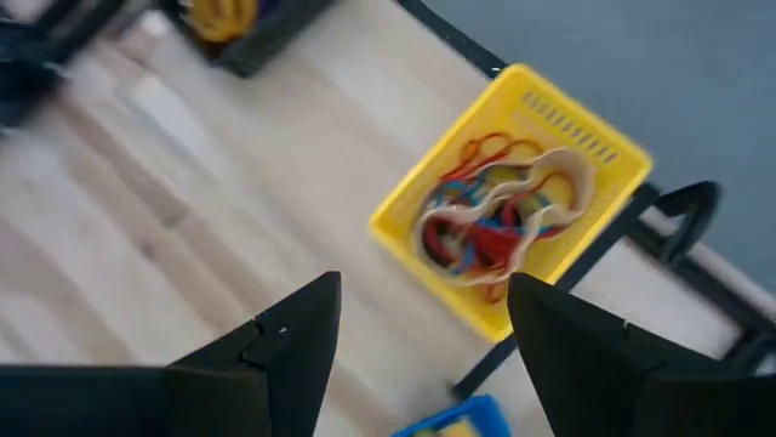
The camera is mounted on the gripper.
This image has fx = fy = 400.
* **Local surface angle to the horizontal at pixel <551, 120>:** 66°
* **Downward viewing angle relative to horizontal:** 79°
